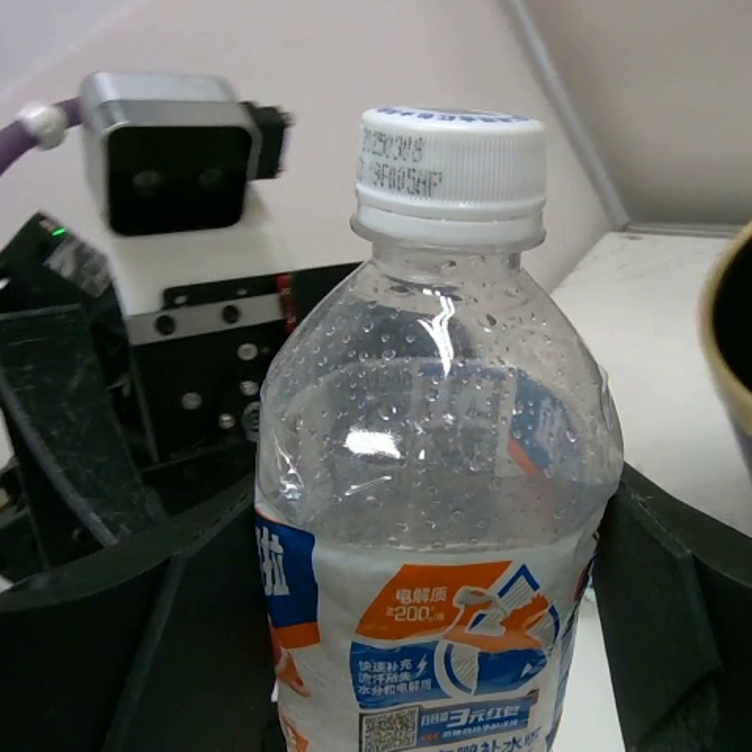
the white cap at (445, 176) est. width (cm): 2.1
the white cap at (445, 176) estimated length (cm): 3.1
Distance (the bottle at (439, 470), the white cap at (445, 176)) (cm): 4.5
